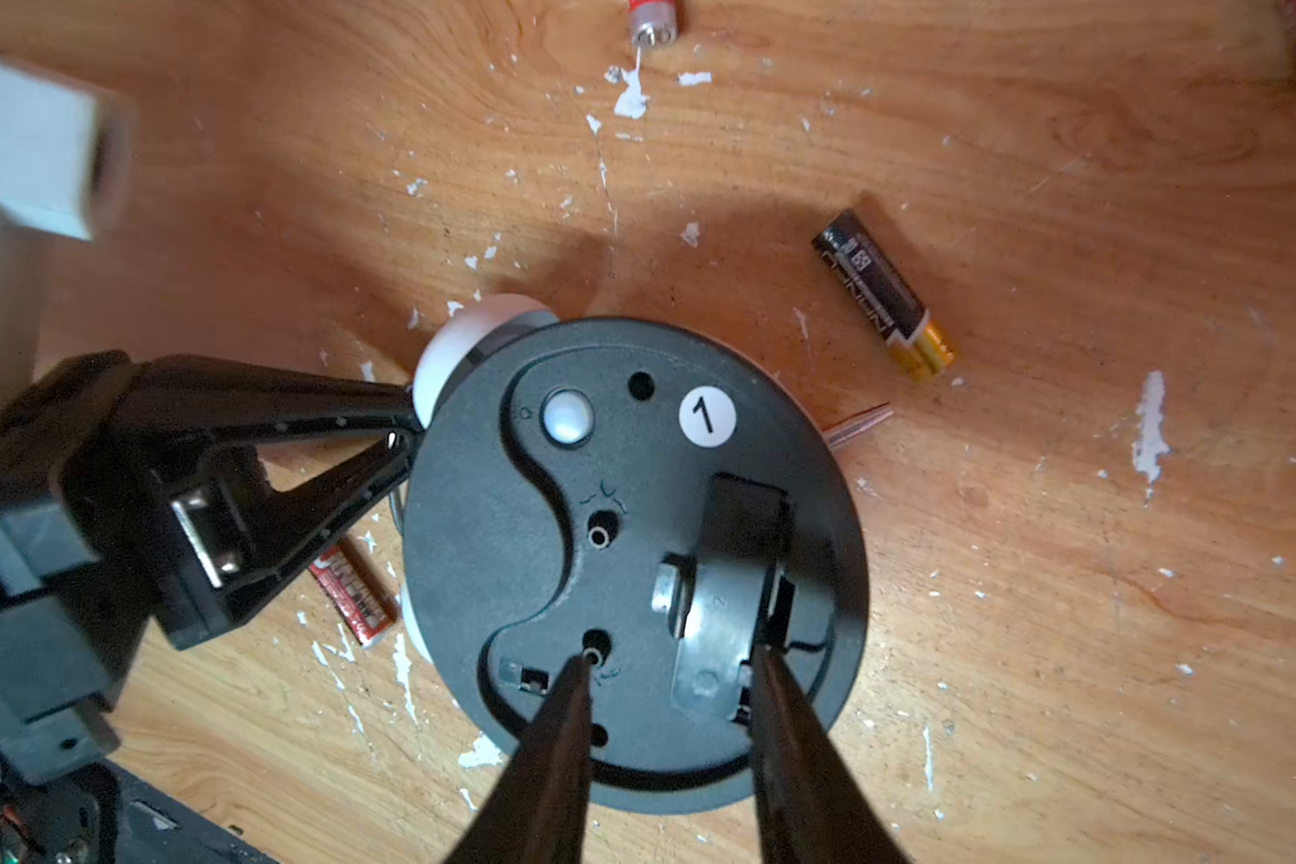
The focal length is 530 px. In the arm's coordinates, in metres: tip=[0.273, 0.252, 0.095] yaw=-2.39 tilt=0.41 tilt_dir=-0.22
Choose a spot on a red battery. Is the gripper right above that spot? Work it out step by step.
Red battery: pixel (657, 31)
Going straight down, the gripper lands at: (701, 620)
Gap right in the picture ≈ -0.025 m
Gap up in the picture ≈ 0.137 m
Picture right, in the arm's axes = (cos(yaw), sin(yaw)) = (cos(-2.39), sin(-2.39)) = (-0.731, -0.683)
Picture up, in the arm's axes = (-sin(yaw), cos(yaw)) = (0.683, -0.731)
Move = gap right × picture right + gap up × picture up = -0.025 × (-0.731, -0.683) + 0.137 × (0.683, -0.731) = (0.112, -0.083) m
Target = tip + move = (0.273, 0.252) + (0.112, -0.083) = (0.385, 0.169) m
Length of the move = √(0.112² + (-0.083)²) = 0.139 m
Lined up (within 0.02 m)? 0.139 ≥ 0.02, so no
